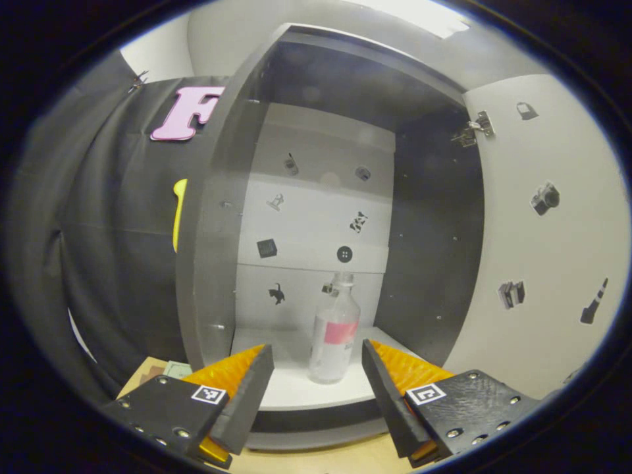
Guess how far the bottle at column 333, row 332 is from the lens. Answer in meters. ~0.24 m
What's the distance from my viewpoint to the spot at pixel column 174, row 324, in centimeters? ~50 cm
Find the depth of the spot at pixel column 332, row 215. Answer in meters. ~0.48 m
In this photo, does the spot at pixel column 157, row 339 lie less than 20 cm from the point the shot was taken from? nope
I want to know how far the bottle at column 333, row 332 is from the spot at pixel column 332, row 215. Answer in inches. ~12 in
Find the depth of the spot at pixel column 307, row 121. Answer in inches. ~18 in
